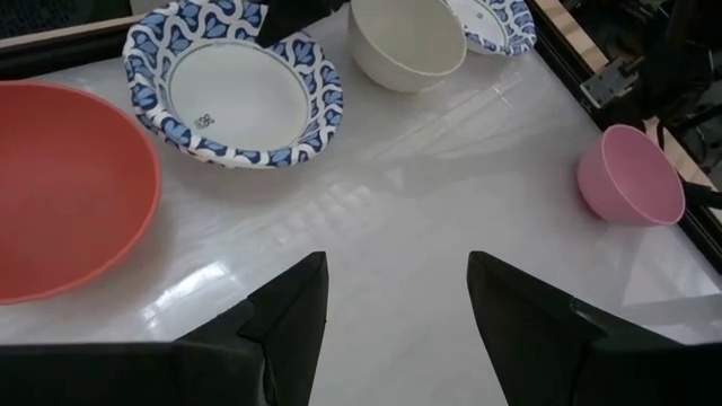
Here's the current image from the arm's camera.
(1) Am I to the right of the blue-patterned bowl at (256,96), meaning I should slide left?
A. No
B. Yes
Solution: B
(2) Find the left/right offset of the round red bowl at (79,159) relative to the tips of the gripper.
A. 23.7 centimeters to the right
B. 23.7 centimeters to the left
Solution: B
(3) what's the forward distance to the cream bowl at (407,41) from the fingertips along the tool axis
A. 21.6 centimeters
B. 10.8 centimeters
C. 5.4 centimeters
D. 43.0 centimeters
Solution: D
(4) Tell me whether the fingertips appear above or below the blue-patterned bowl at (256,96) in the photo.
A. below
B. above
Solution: A
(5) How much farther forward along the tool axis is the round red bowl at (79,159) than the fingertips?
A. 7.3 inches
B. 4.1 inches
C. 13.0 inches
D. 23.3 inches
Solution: A
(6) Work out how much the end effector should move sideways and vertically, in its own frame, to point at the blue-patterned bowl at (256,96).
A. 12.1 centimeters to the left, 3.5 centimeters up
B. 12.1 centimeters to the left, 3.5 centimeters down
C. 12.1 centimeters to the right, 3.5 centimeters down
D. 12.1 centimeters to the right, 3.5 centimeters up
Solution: A
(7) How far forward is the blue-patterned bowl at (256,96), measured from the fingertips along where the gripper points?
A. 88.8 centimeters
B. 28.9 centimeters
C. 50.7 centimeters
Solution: B
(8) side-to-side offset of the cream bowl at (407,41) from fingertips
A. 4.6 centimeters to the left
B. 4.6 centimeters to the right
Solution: B
